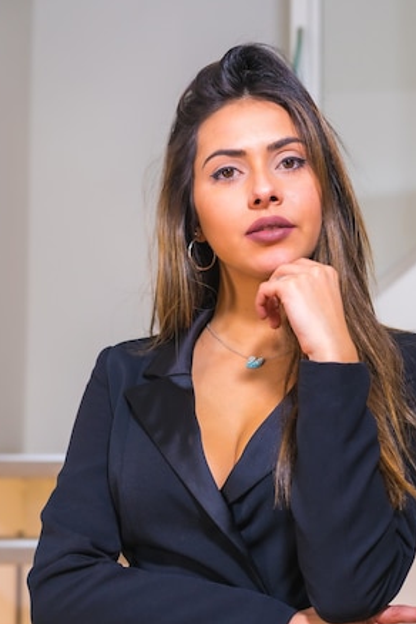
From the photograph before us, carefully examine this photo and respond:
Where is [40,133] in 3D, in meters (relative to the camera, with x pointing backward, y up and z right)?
(-4.40, 0.72, -0.67)

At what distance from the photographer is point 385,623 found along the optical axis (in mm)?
1159

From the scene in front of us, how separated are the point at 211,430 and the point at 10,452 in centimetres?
294

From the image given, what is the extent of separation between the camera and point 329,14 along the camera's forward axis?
350cm

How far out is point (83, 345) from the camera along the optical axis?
4274 mm

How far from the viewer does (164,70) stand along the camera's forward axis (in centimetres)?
437

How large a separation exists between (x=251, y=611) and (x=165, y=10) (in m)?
3.63

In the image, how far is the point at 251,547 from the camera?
1203 millimetres

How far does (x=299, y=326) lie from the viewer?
1.16m

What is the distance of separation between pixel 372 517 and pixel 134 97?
3485mm

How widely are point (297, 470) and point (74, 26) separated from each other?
143 inches

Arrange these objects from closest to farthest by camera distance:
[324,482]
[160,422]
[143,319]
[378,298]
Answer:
[324,482] < [160,422] < [378,298] < [143,319]

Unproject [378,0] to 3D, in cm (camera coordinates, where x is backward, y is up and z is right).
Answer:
(-354, 101, 55)

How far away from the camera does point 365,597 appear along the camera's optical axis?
1.08 m

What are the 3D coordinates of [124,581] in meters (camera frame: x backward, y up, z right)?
(-1.18, -0.29, -0.09)

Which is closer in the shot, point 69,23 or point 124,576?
point 124,576

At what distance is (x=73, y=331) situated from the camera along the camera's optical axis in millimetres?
4288

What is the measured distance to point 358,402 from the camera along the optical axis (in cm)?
109

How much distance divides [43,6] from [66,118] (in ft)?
1.60

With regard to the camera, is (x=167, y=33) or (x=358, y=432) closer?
(x=358, y=432)

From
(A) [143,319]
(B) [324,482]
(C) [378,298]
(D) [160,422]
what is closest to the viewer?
(B) [324,482]

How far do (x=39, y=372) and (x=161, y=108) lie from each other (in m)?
1.15

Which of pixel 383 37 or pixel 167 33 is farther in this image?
pixel 167 33
